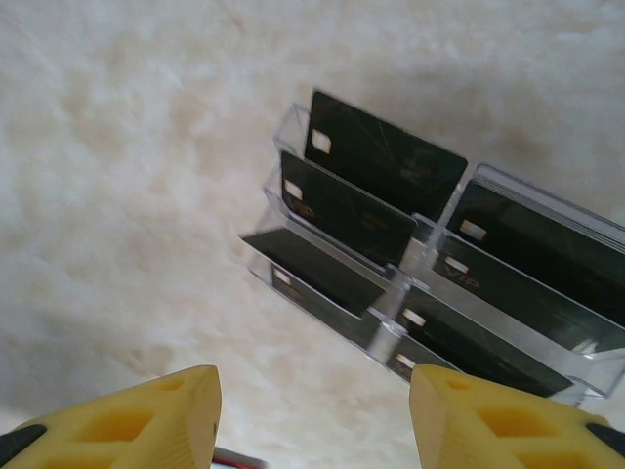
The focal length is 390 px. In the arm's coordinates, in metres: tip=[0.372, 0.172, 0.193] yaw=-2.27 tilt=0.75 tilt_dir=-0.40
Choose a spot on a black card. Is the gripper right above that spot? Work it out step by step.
Black card: at (394, 165)
Spot straight below the gripper: (379, 358)
Gap right in the image ≈ 0.019 m
Gap up in the image ≈ 0.094 m
Image right, in the arm's axes = (cos(yaw), sin(yaw)) = (cos(-2.27), sin(-2.27)) = (-0.644, -0.765)
Image up, in the arm's axes = (-sin(yaw), cos(yaw)) = (0.765, -0.644)
Move = gap right × image right + gap up × image up = 0.019 × (-0.644, -0.765) + 0.094 × (0.765, -0.644) = (0.060, -0.075) m
Target = tip + move = (0.372, 0.172) + (0.060, -0.075) = (0.432, 0.097) m
Length of the move = √(0.060² + (-0.075)²) = 0.096 m
Lined up (within 0.02 m)? 0.096 ≥ 0.02, so no
